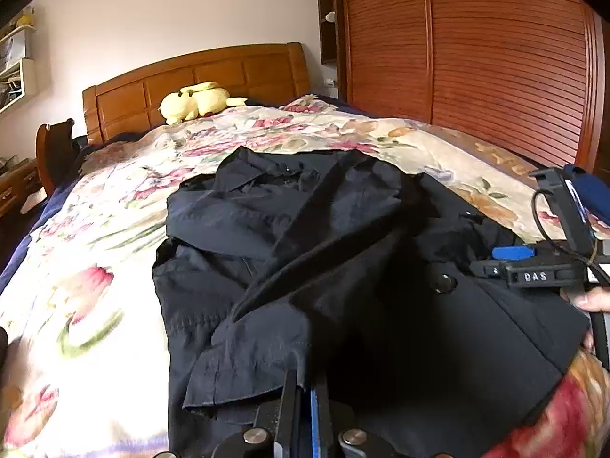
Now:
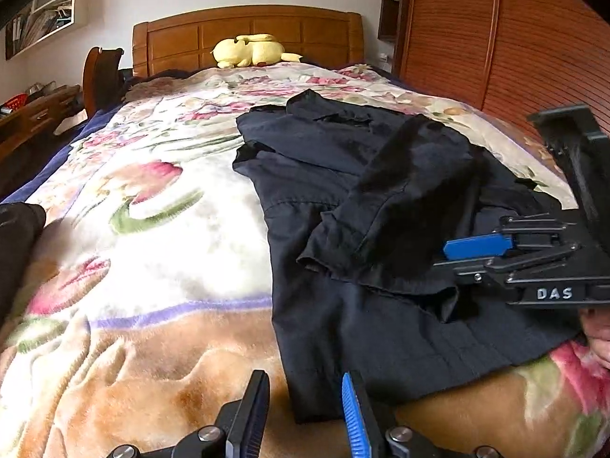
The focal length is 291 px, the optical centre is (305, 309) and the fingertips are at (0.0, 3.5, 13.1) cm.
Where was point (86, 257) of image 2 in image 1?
[41, 385]
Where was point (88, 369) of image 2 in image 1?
out of view
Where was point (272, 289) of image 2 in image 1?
[168, 432]
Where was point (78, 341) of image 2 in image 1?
out of view
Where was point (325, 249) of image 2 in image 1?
[204, 391]
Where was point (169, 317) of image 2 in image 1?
out of view
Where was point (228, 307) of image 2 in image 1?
[139, 449]
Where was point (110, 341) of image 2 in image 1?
out of view
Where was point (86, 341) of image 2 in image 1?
out of view
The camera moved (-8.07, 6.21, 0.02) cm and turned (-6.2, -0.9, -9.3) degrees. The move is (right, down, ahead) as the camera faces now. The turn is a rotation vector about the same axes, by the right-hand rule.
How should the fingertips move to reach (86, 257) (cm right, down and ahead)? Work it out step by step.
In image 1: (41, 385)
Lens distortion: too large to triangulate
Depth by eye ≈ 20.9 cm
Right of the camera ≈ -20.2 cm
Down from the camera ≈ -4.8 cm
Offset = (right, down, depth) - fingertips = (-20.2, -4.8, 20.9) - (0.0, 3.5, 13.1) = (-20.2, -8.3, 7.8) cm
Between the fingers? no
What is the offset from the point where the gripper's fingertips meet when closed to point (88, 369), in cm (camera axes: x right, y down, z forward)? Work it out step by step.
In image 1: out of view, so can't triangulate
Depth by eye ≈ 12.3 cm
Right of the camera ≈ -11.8 cm
Down from the camera ≈ 3.3 cm
Offset = (right, down, depth) - fingertips = (-11.8, 3.3, 12.3) - (0.0, 3.5, 13.1) = (-11.8, -0.2, -0.8) cm
Between the fingers? no
